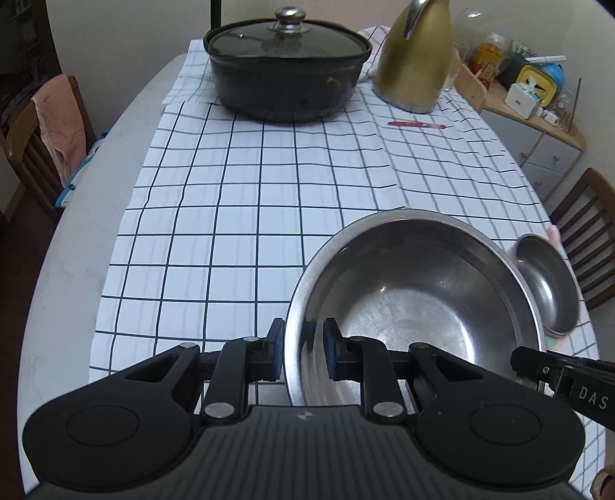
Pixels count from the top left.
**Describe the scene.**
A table covered with a white grid-patterned cloth holds several kitchen items, with black gripper fingers in the foreground. Wooden chairs stand on both sides. A cluttered cabinet with drawers is in the back right corner.

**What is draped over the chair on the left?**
A pinkish cloth is draped over the chair on the left.

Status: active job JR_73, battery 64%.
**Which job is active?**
JR_73

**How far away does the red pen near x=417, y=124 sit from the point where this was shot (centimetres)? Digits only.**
45.9

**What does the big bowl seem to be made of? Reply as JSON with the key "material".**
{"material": "metal"}

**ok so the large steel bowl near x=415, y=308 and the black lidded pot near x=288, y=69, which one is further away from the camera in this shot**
black lidded pot

